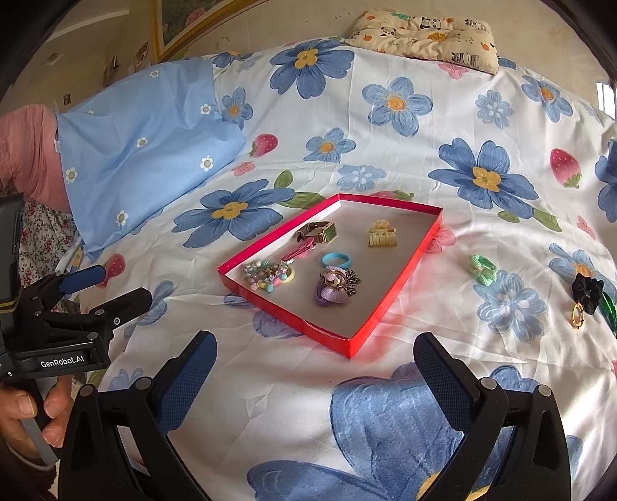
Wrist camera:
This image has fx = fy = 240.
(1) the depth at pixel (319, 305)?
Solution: 25.4 cm
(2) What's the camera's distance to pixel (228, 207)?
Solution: 51.7 cm
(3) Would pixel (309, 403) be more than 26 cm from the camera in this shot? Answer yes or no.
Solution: No
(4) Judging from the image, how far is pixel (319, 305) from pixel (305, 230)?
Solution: 17.5 cm
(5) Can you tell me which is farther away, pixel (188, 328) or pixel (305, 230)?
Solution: Pixel (305, 230)
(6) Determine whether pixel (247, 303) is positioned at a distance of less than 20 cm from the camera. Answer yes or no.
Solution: No
